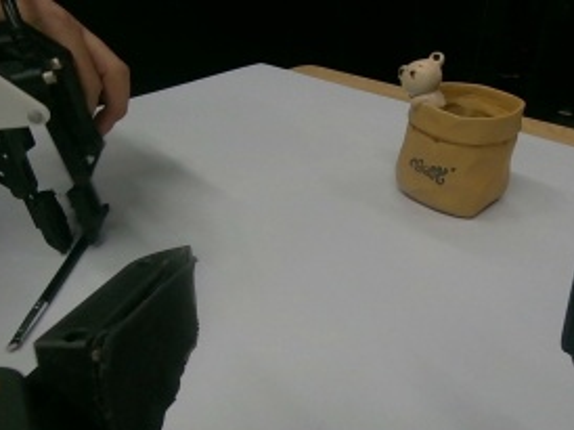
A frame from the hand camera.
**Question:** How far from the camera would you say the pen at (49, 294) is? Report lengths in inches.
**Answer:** about 10.9 in

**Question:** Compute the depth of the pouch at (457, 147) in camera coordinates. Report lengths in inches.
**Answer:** about 12.0 in

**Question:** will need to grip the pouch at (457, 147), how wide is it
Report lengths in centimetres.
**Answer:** about 7.5 cm

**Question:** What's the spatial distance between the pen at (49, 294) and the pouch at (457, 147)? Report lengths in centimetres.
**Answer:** about 27.6 cm

